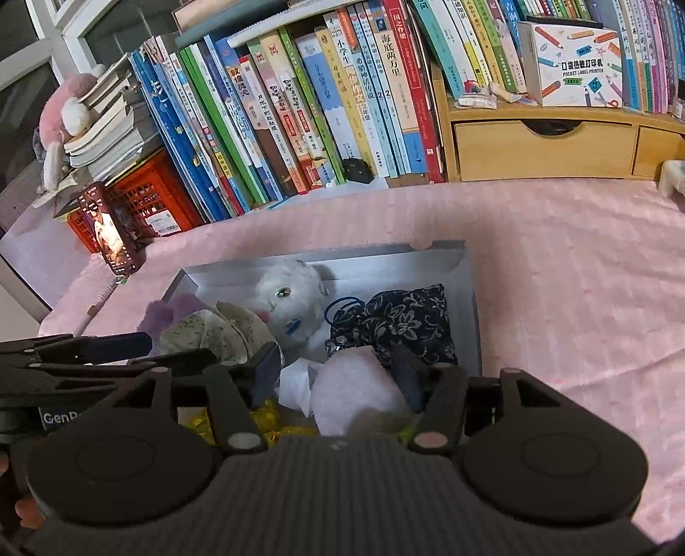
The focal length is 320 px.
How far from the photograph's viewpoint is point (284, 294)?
0.797 feet

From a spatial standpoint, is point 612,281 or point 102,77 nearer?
point 612,281

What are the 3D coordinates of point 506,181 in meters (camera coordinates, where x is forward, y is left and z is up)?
(0.320, -0.192, 0.104)

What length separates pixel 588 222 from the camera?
0.242m

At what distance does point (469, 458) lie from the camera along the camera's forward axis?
0.048 metres

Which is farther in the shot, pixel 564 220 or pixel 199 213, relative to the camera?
pixel 199 213

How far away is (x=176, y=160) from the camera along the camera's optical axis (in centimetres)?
40.0

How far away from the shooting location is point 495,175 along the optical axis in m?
0.319

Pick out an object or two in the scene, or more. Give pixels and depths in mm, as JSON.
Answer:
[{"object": "box", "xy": [469, 291], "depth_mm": 209}]

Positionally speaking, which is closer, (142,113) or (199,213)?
(142,113)

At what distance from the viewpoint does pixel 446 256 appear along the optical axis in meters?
0.246

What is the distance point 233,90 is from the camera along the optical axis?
33.7 cm

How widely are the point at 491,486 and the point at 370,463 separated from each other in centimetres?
2.2

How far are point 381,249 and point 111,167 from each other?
1.379 feet

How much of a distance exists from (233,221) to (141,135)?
0.187 meters

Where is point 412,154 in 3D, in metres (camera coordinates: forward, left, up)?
(0.381, -0.094, 0.150)

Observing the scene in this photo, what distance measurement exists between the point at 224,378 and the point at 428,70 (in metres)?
0.341

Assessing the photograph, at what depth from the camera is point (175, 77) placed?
0.309 metres
